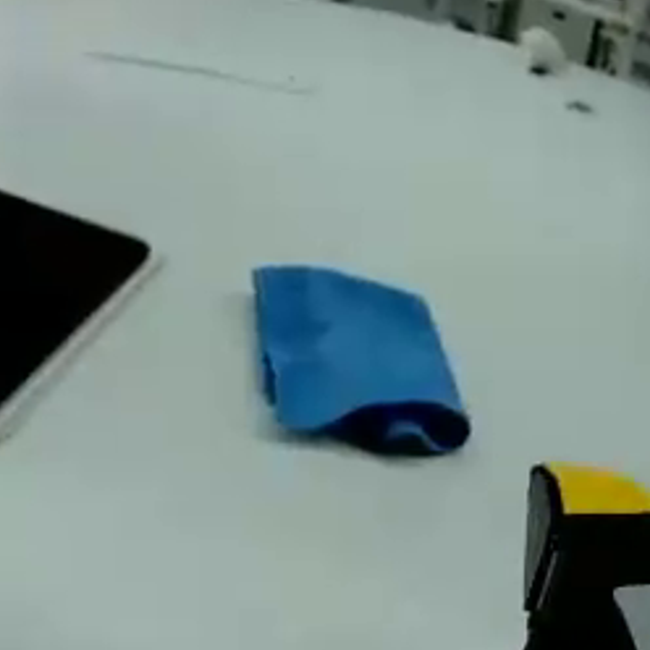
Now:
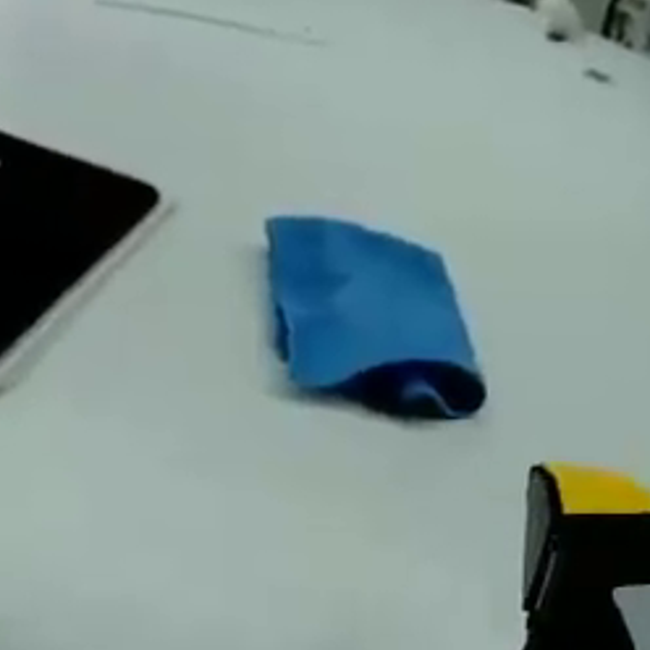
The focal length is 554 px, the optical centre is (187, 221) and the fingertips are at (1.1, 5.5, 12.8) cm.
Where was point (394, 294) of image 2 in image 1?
[377, 339]
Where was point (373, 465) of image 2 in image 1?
[359, 503]
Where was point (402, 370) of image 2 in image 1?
[387, 411]
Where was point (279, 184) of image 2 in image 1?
[266, 231]
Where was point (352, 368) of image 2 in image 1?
[337, 410]
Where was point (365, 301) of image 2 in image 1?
[349, 346]
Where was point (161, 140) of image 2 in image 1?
[152, 190]
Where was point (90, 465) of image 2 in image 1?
[84, 509]
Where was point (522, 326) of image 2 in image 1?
[506, 359]
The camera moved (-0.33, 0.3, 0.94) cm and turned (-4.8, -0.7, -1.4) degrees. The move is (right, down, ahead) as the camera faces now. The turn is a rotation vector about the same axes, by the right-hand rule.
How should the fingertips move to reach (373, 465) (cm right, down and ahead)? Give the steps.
Match in image 1: (359, 503)
Lens distortion: noticeable, but triangulation still works here
Corrected for the turn = (359, 503) rotated by (4.8, 0.7, 1.4) degrees = (354, 452)
Disparity in x = 354 − 373 = -19 px
Pixels from centre = 354 − 187 = 167 px
Depth = (focal length × move right − pixels from centre × move ahead) ÷ disparity = (554 × (-0.33) − 167 × 0.94) ÷ (-19) = (-182.82 − 156.98) ÷ (-19) = -339.8 ÷ (-19) = 17.9 cm
Right of the camera ≈ 6.7 cm
Down from the camera ≈ 8.9 cm
Offset = (right, down, depth) − fingertips = (6.7, 8.9, 17.9) − (1.1, 5.5, 12.8) = (5.6, 3.4, 5.1) cm
If I closed now, would that point be between the fingertips? no
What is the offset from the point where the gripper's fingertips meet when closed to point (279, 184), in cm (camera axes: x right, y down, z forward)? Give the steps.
Match in image 1: (266, 231)
Lens distortion: small
Corrected for the turn = (266, 231) rotated by (4.8, 0.7, 1.4) degrees = (273, 187)
Disparity in x = 273 − 279 = -6 px, too small to triangulate
Depth ≈ 33.0 cm
Right of the camera = (x − centre x) × depth ÷ focal length = (279 − 187) × 33.0 ÷ 554 = 5.5 cm
Down from the camera = (y − centre y) × depth ÷ focal length = (184 − 221) × 33.0 ÷ 554 = -2.2 cm
Offset = (right, down, depth) − fingertips = (5.5, -2.2, 33.0) − (1.1, 5.5, 12.8) = (4.4, -7.7, 20.2) cm
If I closed now, would that point be between the fingertips? no
